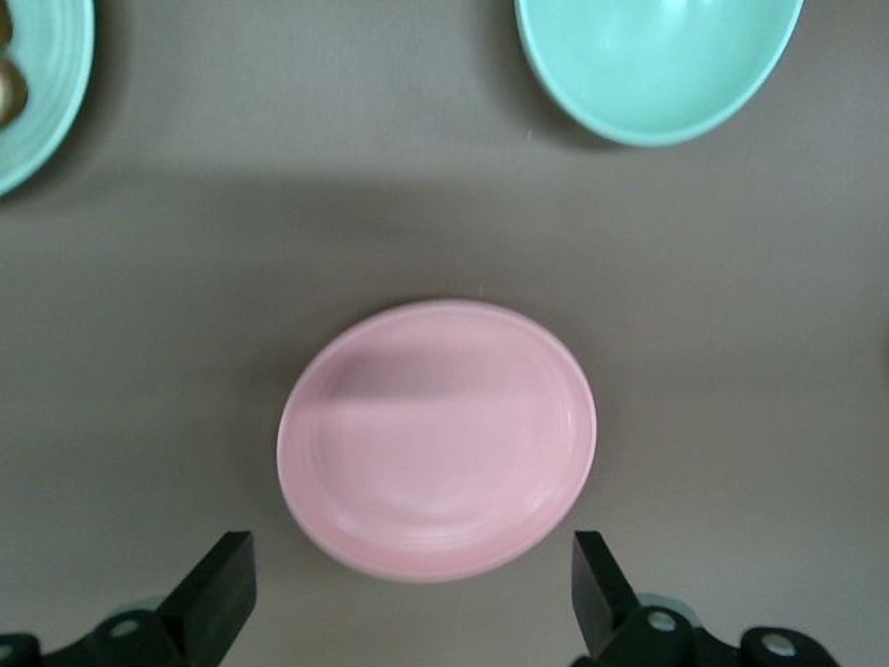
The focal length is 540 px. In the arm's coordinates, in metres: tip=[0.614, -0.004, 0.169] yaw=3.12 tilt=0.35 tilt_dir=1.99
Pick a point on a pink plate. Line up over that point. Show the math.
Pink plate: at (436, 437)
Spot straight below the gripper: (386, 340)
Gap right in the image ≈ 0.029 m
Gap up in the image ≈ -0.074 m
Image right, in the arm's axes = (cos(yaw), sin(yaw)) = (cos(3.12), sin(3.12)) = (-1.000, 0.022)
Image up, in the arm's axes = (-sin(yaw), cos(yaw)) = (-0.022, -1.000)
Move = gap right × image right + gap up × image up = 0.029 × (-1.000, 0.022) + (-0.074) × (-0.022, -1.000) = (-0.027, 0.075) m
Goal = tip + move = (0.614, -0.004) + (-0.027, 0.075) = (0.587, 0.071) m
Length of the move = √((-0.027)² + 0.075²) = 0.080 m
Lined up already (within 0.02 m)? 0.080 ≥ 0.02, so no
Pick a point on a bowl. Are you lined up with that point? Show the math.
Bowl: at (649, 72)
Spot straight below the gripper: (386, 340)
Gap right in the image ≈ 0.146 m
Gap up in the image ≈ 0.138 m
Image right, in the arm's axes = (cos(yaw), sin(yaw)) = (cos(3.12), sin(3.12)) = (-1.000, 0.022)
Image up, in the arm's axes = (-sin(yaw), cos(yaw)) = (-0.022, -1.000)
Move = gap right × image right + gap up × image up = 0.146 × (-1.000, 0.022) + 0.138 × (-0.022, -1.000) = (-0.149, -0.135) m
Goal = tip + move = (0.614, -0.004) + (-0.149, -0.135) = (0.465, -0.139) m
Length of the move = √((-0.149)² + (-0.135)²) = 0.201 m
Lined up (within 0.02 m)? 0.201 ≥ 0.02, so no
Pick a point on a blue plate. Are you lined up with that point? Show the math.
Blue plate: at (53, 31)
Spot straight below the gripper: (386, 340)
Gap right in the image ≈ -0.135 m
Gap up in the image ≈ 0.157 m
Image right, in the arm's axes = (cos(yaw), sin(yaw)) = (cos(3.12), sin(3.12)) = (-1.000, 0.022)
Image up, in the arm's axes = (-sin(yaw), cos(yaw)) = (-0.022, -1.000)
Move = gap right × image right + gap up × image up = -0.135 × (-1.000, 0.022) + 0.157 × (-0.022, -1.000) = (0.132, -0.160) m
Goal = tip + move = (0.614, -0.004) + (0.132, -0.160) = (0.746, -0.164) m
Length of the move = √(0.132² + (-0.160)²) = 0.207 m
Lined up (within 0.02 m)? 0.207 ≥ 0.02, so no
